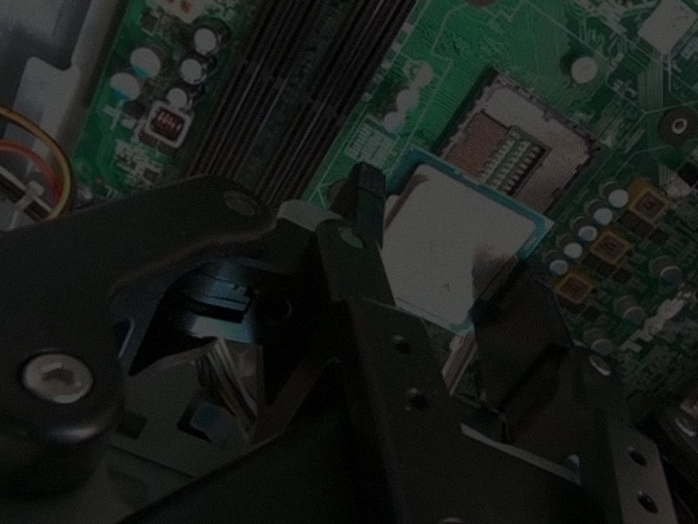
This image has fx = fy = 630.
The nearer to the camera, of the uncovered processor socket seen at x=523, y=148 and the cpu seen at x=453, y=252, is the cpu.
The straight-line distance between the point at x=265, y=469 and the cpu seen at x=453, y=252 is nine centimetres.
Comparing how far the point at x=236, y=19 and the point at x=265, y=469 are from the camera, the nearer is the point at x=265, y=469.
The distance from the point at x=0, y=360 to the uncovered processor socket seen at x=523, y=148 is sixteen centimetres.
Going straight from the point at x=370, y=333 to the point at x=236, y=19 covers thirteen centimetres.
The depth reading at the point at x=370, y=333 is nine centimetres.
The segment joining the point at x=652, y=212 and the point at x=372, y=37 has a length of ten centimetres.
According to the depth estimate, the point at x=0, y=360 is six centimetres from the camera.
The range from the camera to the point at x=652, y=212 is nineteen centimetres.
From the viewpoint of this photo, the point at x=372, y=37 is eighteen centimetres away.
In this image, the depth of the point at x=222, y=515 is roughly six centimetres.
